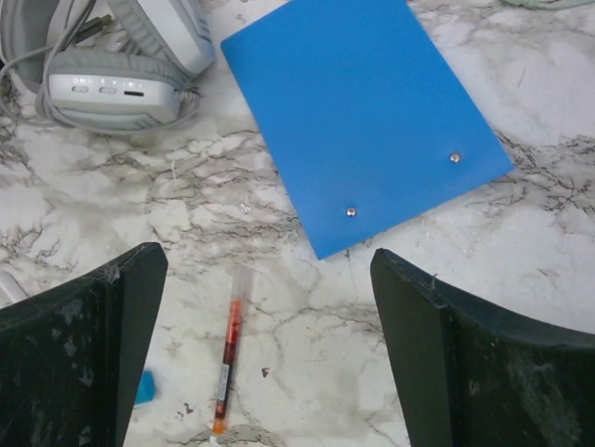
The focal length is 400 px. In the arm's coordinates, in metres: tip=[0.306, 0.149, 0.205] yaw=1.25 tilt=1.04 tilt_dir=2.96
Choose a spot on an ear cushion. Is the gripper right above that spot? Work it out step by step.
Ear cushion: pixel (127, 10)
Where the gripper would land: (325, 265)
Gap right in the image: about -0.134 m
Gap up in the image: about 0.197 m
Image right, in the arm's axes = (cos(yaw), sin(yaw)) = (cos(1.25), sin(1.25)) = (0.315, 0.949)
Image up, in the arm's axes = (-sin(yaw), cos(yaw)) = (-0.949, 0.315)
Move = gap right * image right + gap up * image up = -0.134 * (0.315, 0.949) + 0.197 * (-0.949, 0.315) = (-0.229, -0.065) m
Target = tip + move = (0.306, 0.149) + (-0.229, -0.065) = (0.077, 0.084) m
Distance to move = sqrt((-0.229)^2 + (-0.065)^2) = 0.238 m
Lined up (within 0.02 m)? 0.238 >= 0.02, so no
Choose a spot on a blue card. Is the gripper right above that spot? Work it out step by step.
Blue card: pixel (375, 135)
Where the gripper would land: (325, 265)
Gap right in the image: about 0.047 m
Gap up in the image: about 0.103 m
Image right, in the arm's axes = (cos(yaw), sin(yaw)) = (cos(1.25), sin(1.25)) = (0.315, 0.949)
Image up, in the arm's axes = (-sin(yaw), cos(yaw)) = (-0.949, 0.315)
Move = gap right * image right + gap up * image up = 0.047 * (0.315, 0.949) + 0.103 * (-0.949, 0.315) = (-0.083, 0.077) m
Target = tip + move = (0.306, 0.149) + (-0.083, 0.077) = (0.223, 0.226) m
Distance to move = sqrt((-0.083)^2 + 0.077^2) = 0.113 m
Lined up (within 0.02 m)? 0.113 >= 0.02, so no
